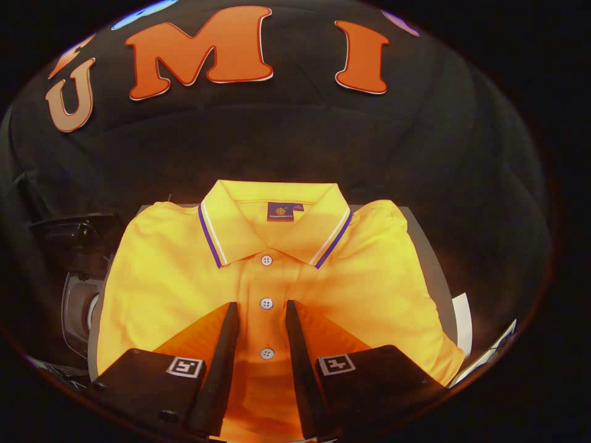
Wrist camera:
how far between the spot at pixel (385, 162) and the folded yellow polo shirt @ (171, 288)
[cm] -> 70.6
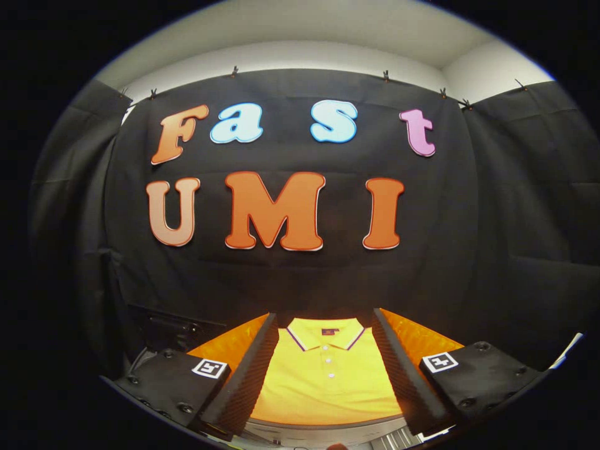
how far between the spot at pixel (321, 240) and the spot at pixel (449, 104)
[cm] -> 128.5
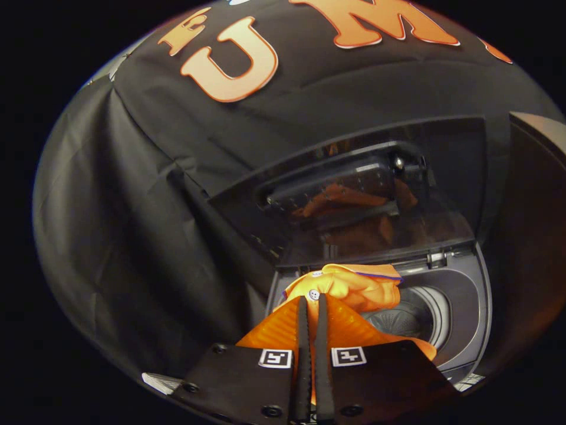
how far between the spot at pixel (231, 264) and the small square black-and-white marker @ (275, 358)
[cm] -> 79.8
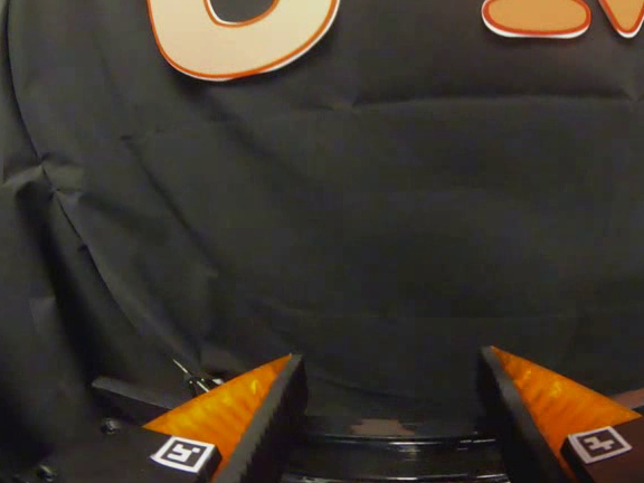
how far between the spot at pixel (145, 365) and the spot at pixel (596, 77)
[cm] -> 93.2
